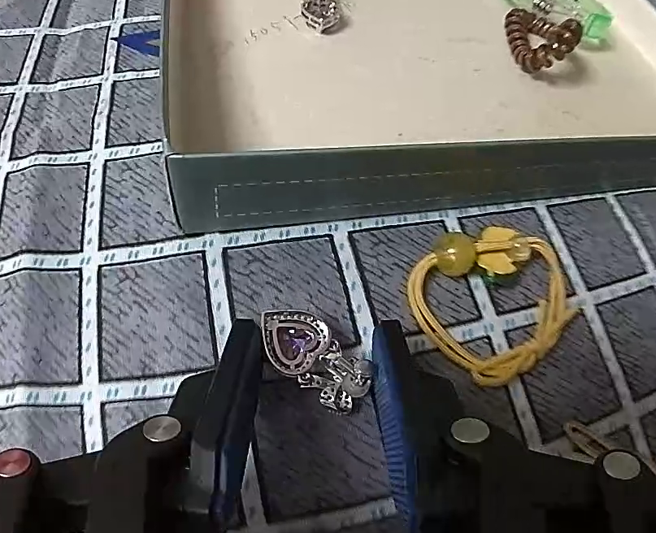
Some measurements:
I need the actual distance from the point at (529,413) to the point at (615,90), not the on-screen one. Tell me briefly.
About 188 millimeters.
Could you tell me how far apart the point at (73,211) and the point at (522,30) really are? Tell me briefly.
215 millimeters
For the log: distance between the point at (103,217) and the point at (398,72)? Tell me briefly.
Somewhere around 132 millimeters.
